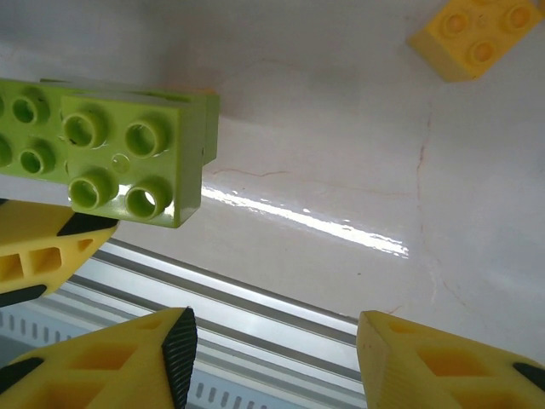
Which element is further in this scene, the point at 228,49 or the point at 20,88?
the point at 228,49

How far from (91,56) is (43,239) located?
0.432 feet

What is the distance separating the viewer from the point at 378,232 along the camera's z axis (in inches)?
8.24

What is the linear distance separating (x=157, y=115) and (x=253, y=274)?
16.0 cm

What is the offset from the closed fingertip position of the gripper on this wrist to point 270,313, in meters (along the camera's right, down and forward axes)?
(-0.002, 0.046, 0.151)

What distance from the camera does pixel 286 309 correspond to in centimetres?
24.1

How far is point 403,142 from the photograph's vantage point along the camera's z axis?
190mm

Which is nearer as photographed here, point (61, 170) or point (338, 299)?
point (61, 170)

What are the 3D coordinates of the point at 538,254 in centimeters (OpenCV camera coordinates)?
(15.9, 3.0, 19.7)

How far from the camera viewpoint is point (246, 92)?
196 millimetres

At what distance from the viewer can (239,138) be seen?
0.673 feet

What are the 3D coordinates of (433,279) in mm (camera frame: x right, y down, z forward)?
(104, 48, 213)

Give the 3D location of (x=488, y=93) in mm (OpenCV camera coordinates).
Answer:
(115, -59, 175)

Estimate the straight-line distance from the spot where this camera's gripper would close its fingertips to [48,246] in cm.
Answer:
9.6

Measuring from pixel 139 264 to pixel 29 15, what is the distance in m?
0.17

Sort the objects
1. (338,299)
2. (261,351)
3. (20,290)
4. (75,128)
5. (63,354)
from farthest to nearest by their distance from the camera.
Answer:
(261,351)
(338,299)
(20,290)
(75,128)
(63,354)

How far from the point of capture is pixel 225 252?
233 millimetres

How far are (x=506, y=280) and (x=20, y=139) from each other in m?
0.26

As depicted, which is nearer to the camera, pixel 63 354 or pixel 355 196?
pixel 63 354

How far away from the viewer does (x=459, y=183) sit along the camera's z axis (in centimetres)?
19.2

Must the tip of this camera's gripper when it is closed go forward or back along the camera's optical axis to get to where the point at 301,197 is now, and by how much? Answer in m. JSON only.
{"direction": "forward", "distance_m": 0.117}

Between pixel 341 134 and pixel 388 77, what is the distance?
3.9cm

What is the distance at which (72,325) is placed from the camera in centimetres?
28.0

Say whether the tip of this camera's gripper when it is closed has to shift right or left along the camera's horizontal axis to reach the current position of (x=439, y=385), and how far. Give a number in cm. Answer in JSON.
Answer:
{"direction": "right", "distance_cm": 2.8}

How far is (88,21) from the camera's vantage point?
198mm

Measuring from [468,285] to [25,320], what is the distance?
1.151ft

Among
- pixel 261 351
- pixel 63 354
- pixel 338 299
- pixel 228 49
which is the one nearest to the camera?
pixel 63 354
